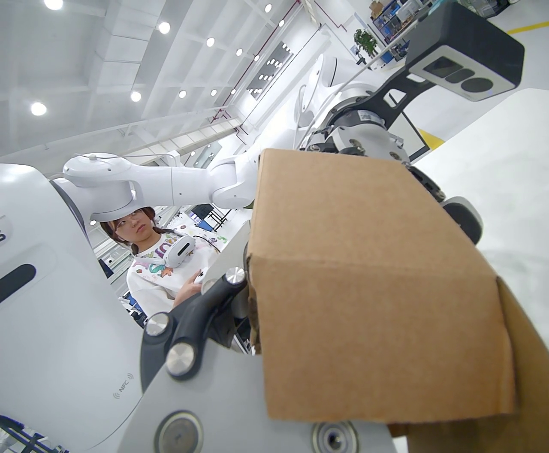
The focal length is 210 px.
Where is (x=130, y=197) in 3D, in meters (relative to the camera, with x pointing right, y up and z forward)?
(-0.318, 0.037, 0.451)

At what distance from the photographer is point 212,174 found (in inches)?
17.77

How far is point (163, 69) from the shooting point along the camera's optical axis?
4.307 meters

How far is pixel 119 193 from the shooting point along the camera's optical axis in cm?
43.2

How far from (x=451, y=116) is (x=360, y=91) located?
5.399 feet

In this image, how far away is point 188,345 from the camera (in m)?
0.058

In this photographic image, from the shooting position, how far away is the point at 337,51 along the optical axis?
4.613 metres

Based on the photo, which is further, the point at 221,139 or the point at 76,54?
the point at 221,139

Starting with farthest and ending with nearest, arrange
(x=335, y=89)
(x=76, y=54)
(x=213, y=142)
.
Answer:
(x=213, y=142), (x=76, y=54), (x=335, y=89)

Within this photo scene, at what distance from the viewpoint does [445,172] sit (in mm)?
368

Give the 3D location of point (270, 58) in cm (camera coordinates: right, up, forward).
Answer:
(-2.1, 426.4, 550.8)

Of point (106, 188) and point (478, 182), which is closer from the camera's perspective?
point (478, 182)

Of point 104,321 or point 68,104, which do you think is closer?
point 104,321

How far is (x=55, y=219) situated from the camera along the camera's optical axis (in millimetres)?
272

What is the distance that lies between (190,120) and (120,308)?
655.0cm

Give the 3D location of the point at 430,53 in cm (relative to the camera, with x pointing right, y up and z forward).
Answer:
(9.3, 9.3, 11.1)

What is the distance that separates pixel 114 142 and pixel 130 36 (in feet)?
7.256

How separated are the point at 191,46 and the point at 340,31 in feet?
10.903

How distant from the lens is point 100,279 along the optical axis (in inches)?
13.13

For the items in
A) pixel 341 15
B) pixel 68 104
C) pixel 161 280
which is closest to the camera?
pixel 161 280

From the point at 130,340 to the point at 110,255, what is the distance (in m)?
5.663

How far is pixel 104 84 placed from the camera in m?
3.828

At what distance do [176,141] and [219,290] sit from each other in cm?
649.4
